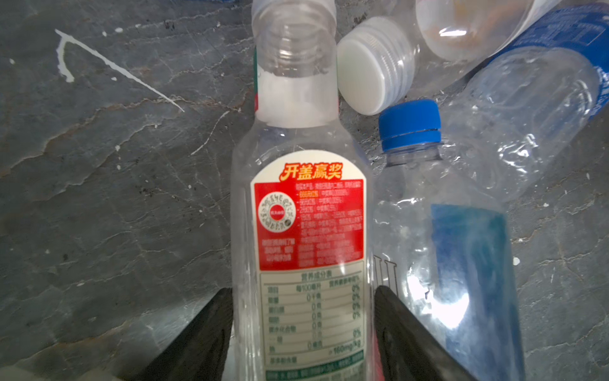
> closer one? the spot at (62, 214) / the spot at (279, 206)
The spot at (279, 206)
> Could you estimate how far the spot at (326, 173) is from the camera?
About 7.3 centimetres
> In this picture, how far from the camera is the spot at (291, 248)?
About 7.2 centimetres
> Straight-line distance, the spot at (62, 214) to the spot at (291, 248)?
About 12.9 centimetres
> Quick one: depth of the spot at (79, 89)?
About 11.3 centimetres
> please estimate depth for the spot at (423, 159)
About 11.0 centimetres
